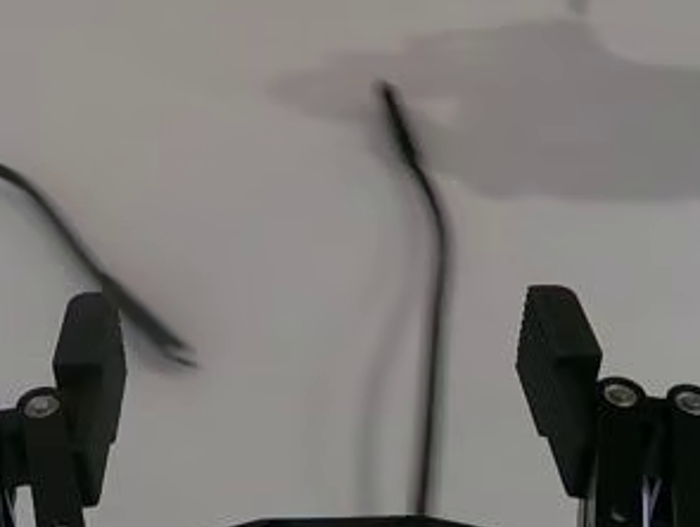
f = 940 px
Relative to the camera, the surface at 309,62 sits at a depth of thirty-six centimetres.
Relative to the camera, the surface at 43,267 sits at a depth of twenty-nine centimetres.
Relative to the camera, the surface at 257,172 sits at a depth of thirty-two centimetres.
